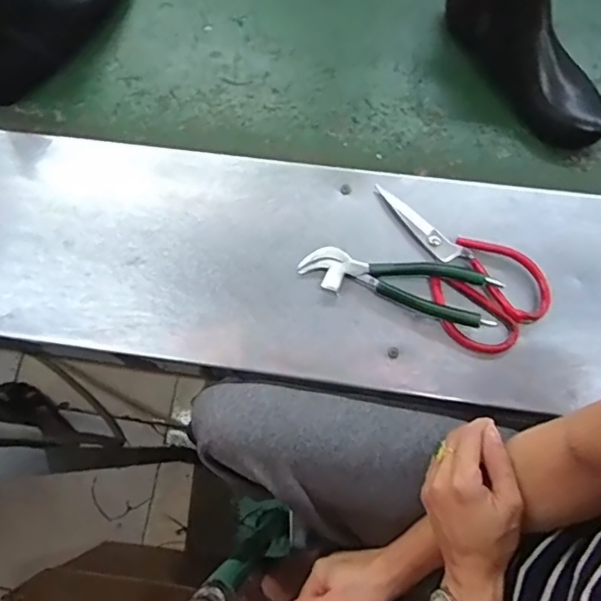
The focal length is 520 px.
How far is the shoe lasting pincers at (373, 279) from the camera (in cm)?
51.8
